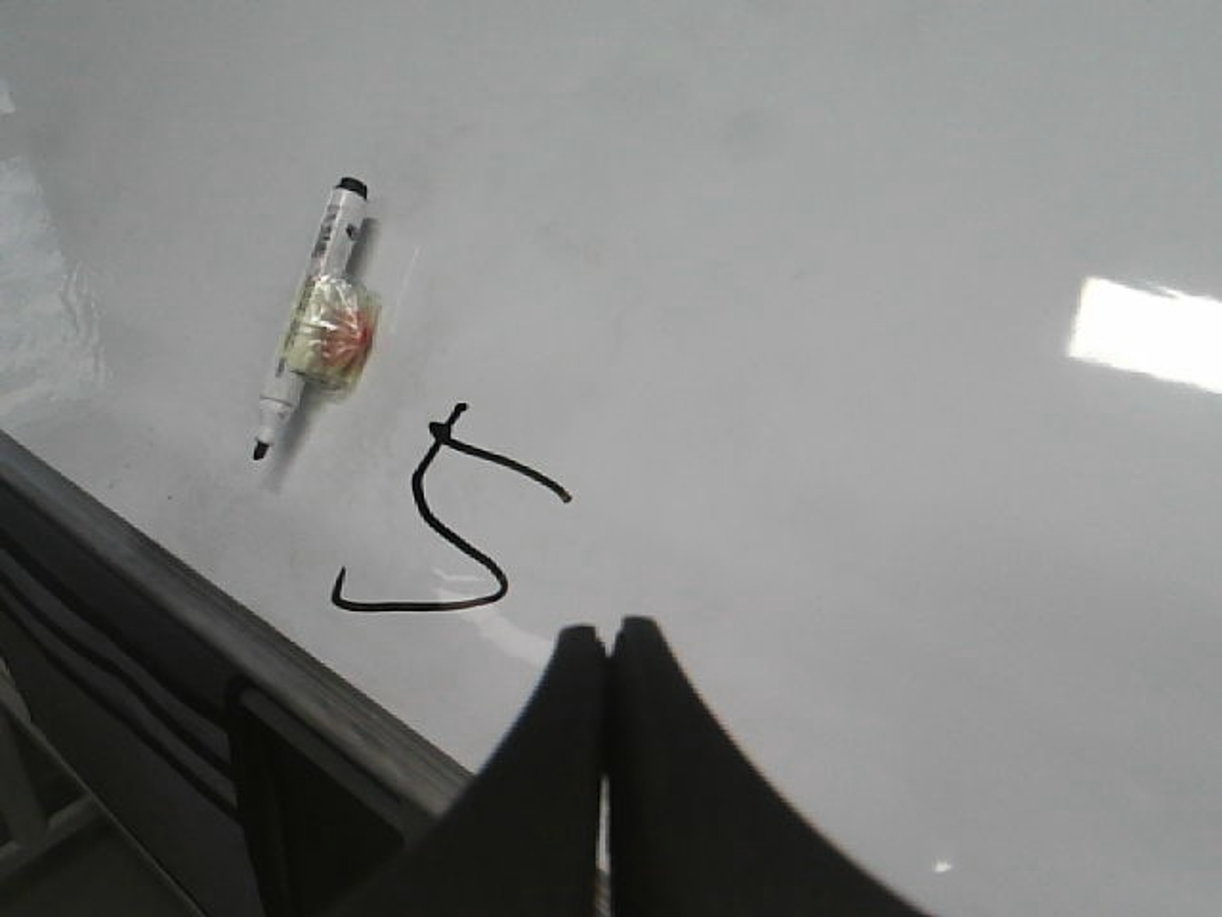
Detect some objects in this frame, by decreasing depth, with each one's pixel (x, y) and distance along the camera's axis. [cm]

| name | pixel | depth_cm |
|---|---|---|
| white marker pen | [340, 228] | 40.9 |
| small clear plastic packet | [329, 339] | 40.1 |
| black string | [442, 432] | 37.8 |

